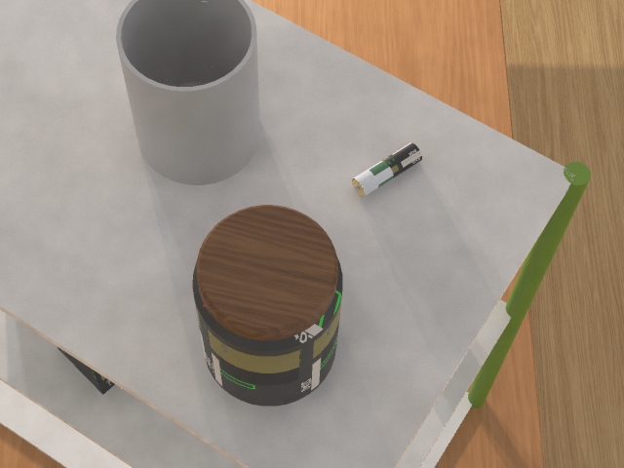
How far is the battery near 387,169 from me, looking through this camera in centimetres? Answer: 76.7
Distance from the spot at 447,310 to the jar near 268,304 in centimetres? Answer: 17.0
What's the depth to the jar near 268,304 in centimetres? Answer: 60.6
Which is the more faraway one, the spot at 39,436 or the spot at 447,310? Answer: spot at 39,436
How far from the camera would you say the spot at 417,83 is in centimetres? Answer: 139.1
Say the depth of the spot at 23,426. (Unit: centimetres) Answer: 117.4
